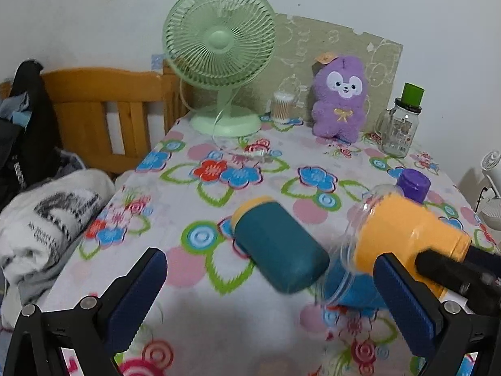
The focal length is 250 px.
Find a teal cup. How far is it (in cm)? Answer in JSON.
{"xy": [279, 249], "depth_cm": 24.0}
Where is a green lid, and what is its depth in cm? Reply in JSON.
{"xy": [412, 95], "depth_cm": 49.2}
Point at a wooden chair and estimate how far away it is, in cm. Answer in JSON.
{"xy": [105, 111], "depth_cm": 66.1}
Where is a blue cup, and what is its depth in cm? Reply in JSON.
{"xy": [351, 287], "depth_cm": 20.2}
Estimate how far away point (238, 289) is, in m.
0.246
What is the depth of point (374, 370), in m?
0.174
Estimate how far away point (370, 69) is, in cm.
59.5
